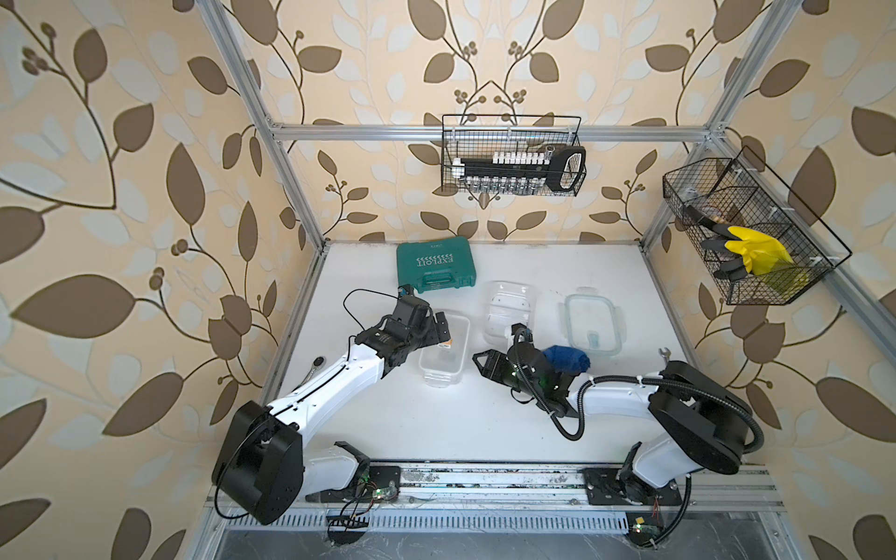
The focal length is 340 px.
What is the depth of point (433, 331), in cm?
76.2
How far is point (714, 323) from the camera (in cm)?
95.1
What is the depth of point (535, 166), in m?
0.854
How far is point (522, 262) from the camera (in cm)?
116.3
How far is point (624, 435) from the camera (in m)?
0.820
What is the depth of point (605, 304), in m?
1.061
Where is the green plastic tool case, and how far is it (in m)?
(421, 266), 1.104 m
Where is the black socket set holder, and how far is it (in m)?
(564, 168), 0.853 m
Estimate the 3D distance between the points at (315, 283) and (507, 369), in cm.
71.6
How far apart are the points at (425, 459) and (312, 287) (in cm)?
65.4
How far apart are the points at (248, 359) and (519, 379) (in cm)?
67.8
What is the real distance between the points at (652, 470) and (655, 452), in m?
0.054
